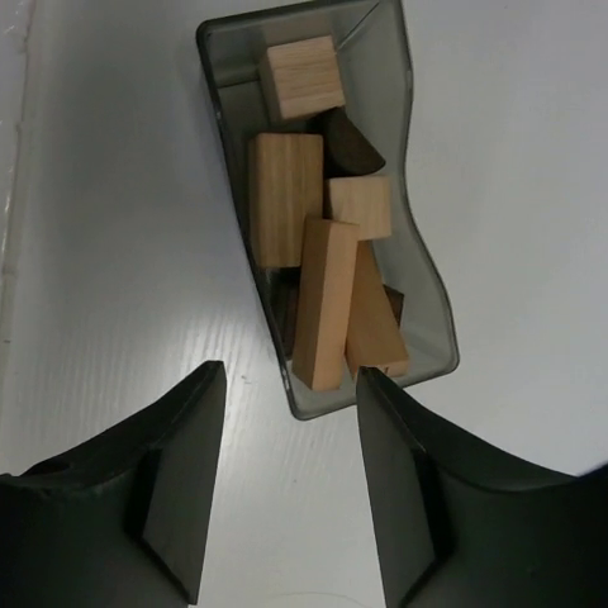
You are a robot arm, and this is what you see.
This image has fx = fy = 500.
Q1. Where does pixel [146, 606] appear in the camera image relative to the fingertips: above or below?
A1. Below

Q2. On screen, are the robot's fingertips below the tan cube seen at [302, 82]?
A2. Yes

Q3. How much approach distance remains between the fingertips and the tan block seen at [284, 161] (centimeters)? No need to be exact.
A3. About 11cm

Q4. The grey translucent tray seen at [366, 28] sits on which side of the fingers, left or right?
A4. Right

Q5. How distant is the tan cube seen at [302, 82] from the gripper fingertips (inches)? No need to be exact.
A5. About 6in

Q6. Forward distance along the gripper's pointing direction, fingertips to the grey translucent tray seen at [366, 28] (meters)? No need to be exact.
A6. About 0.19m

